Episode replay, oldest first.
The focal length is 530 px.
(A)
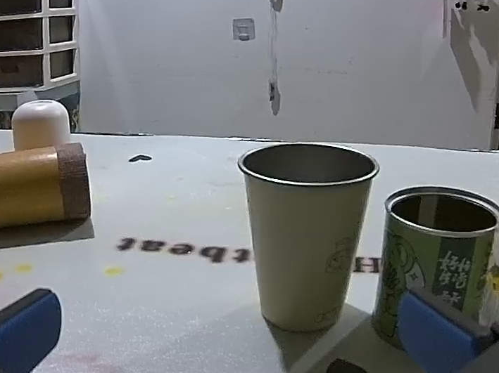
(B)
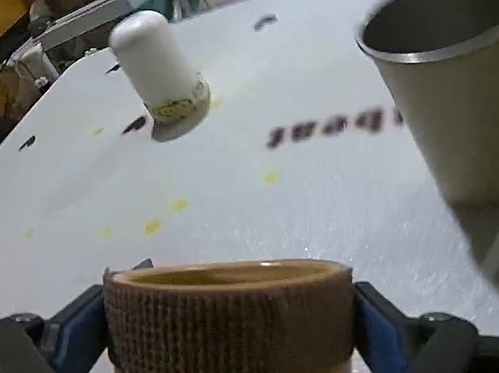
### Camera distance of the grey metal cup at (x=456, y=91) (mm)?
211 mm

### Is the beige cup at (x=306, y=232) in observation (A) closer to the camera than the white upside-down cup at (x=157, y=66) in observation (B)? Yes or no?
yes

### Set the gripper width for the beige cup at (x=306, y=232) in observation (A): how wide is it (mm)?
66 mm

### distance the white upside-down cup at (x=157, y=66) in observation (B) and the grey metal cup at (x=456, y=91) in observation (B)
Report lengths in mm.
325 mm

